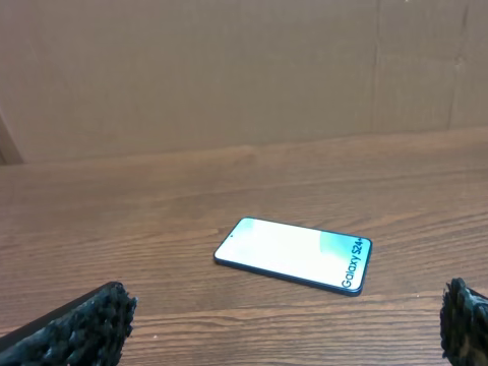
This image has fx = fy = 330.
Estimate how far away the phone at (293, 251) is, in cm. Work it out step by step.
Actual size ≈ 15.5 cm
Opposite edges: (227, 237), (365, 268)
Size in pixels = √((365 − 227)² + (268 − 237)²) = 141 px
Depth = focal length × actual size ÷ size in pixels = 330 × 15.5 ÷ 141 = 36.3 cm
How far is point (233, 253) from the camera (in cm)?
35.3
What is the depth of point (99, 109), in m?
0.58
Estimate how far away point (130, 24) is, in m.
0.52
